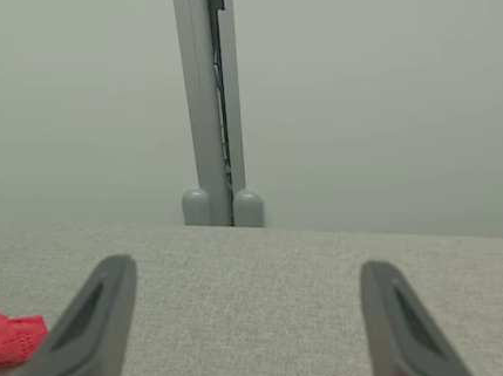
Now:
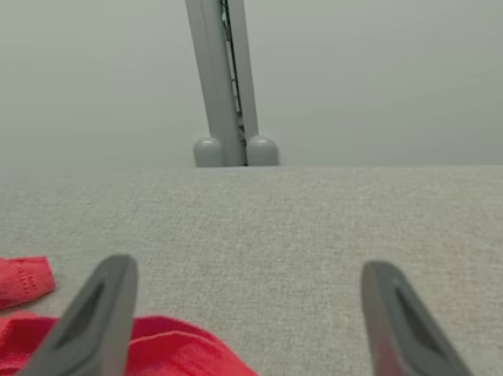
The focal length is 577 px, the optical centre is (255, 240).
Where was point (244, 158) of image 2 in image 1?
[231, 212]
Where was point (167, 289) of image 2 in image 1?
[158, 351]
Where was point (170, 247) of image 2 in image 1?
[162, 308]
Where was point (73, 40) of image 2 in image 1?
[71, 90]
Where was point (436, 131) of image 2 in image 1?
[415, 193]
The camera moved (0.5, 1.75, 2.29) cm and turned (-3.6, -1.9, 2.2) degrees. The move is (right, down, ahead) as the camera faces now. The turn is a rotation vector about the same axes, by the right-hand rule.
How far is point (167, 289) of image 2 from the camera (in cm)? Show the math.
In image 1: (158, 351)
Lens distortion: small
Without the rotation = (158, 351) rotated by (3.6, 1.9, -2.2) degrees = (182, 317)
Disparity in y = 317 - 289 = 28 px
Pixels from centre = 317 - 240 = 77 px
Depth = (focal length * move down - pixels from centre * move ahead) / disparity = (577 * 1.75 - 77 * 2.29) / 28 = (1009.75 - 176.33) / 28 = 833.42 / 28 = 29.8 cm
